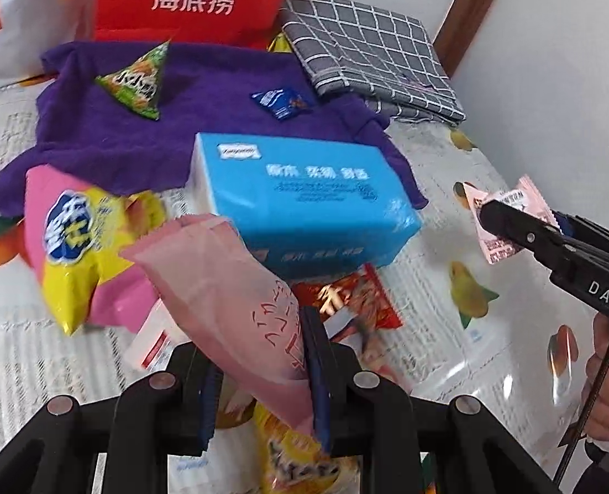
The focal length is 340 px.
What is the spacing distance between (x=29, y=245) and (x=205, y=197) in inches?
4.29

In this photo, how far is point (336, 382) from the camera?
7.8 cm

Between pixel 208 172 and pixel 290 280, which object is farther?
pixel 290 280

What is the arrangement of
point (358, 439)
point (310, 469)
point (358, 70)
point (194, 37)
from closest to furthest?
point (358, 439) → point (310, 469) → point (194, 37) → point (358, 70)

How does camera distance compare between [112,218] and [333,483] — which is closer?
[333,483]

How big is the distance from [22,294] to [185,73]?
303 millimetres

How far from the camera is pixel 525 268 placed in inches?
14.64

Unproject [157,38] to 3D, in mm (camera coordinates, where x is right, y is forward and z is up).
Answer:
(-165, 313, 243)

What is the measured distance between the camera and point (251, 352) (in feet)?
0.277

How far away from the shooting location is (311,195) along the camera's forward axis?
0.209 metres

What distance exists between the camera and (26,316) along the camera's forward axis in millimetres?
148

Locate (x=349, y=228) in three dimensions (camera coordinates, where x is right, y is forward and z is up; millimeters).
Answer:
(29, 213, 12)

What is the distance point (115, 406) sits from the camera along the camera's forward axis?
6.1 cm

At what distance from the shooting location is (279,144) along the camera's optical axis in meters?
0.227

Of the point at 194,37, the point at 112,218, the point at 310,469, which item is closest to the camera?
the point at 310,469

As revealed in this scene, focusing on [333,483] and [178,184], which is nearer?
[333,483]

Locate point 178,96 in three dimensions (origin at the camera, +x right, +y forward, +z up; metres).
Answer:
(-0.129, 0.311, 0.157)

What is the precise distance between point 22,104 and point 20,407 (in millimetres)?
291

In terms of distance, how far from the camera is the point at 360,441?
67mm

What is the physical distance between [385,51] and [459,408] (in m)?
0.571

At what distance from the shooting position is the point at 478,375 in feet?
0.817

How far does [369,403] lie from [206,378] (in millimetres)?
40

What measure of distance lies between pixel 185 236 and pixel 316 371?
0.050m
